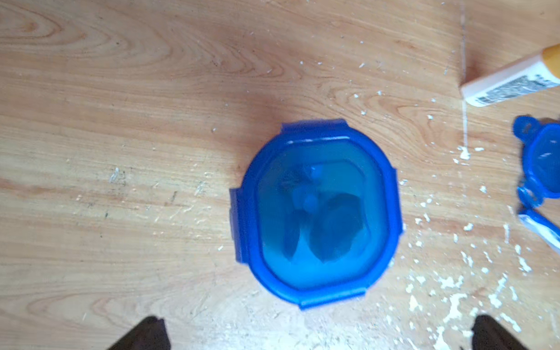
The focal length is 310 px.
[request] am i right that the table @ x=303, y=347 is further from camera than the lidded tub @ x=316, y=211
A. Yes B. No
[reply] A. Yes
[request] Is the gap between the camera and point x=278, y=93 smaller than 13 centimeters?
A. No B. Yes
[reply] A. No
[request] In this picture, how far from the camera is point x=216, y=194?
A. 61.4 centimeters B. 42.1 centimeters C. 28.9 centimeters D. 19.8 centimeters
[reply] C. 28.9 centimeters
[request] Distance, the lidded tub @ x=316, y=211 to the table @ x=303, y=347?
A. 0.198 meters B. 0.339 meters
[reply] A. 0.198 meters
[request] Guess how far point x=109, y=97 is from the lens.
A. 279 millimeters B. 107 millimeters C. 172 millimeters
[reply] A. 279 millimeters
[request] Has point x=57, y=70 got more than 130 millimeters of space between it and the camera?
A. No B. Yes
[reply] B. Yes
